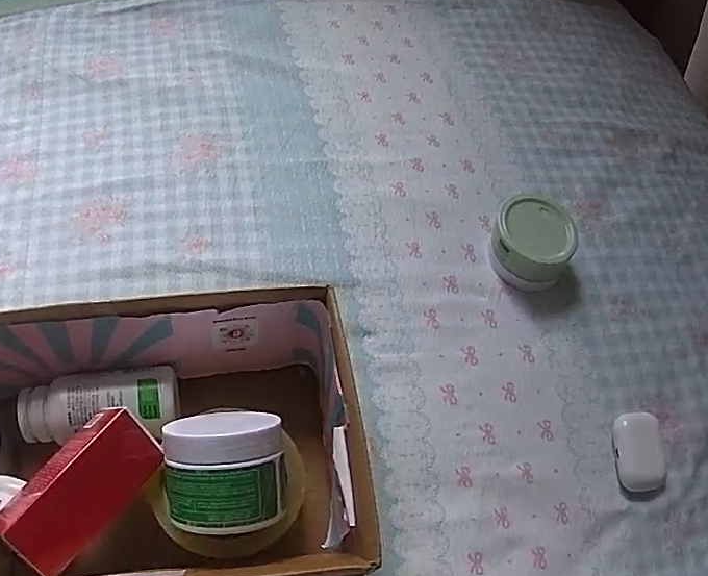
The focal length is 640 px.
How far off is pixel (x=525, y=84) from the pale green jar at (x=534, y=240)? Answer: 0.243 m.
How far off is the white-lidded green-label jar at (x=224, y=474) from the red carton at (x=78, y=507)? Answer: 0.086 m.
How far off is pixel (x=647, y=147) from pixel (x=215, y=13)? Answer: 0.484 m.
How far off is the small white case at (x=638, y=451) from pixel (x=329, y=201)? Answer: 0.316 m.
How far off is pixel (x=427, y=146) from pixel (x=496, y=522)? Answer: 0.332 m.
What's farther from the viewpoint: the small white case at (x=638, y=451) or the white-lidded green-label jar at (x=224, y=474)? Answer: The small white case.
